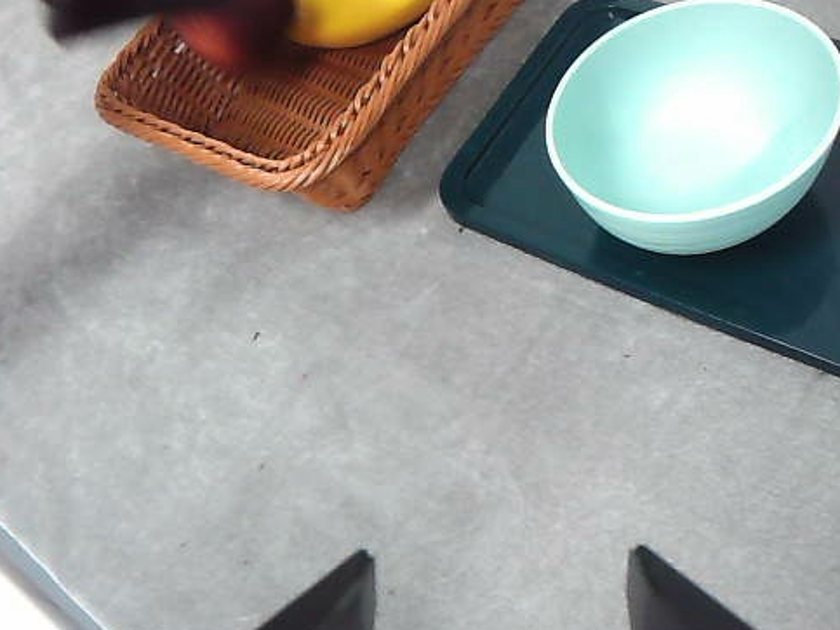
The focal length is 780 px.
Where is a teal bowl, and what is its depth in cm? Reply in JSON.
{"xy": [694, 122], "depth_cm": 37.5}
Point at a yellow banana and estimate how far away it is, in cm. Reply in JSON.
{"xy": [346, 9], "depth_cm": 44.5}
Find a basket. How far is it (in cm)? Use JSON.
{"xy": [296, 127], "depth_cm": 46.9}
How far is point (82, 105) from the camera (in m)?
0.558
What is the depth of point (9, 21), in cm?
64.6
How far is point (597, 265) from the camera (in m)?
0.366
